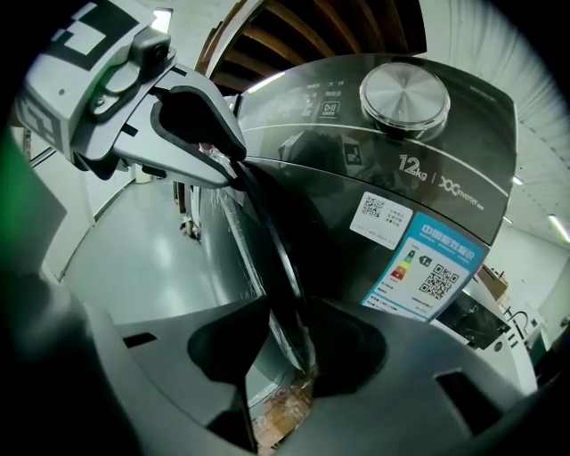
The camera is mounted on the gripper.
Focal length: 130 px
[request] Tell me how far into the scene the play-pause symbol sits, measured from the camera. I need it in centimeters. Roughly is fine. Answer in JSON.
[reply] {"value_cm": 10}
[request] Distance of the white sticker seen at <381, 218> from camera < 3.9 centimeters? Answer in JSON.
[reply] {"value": false}
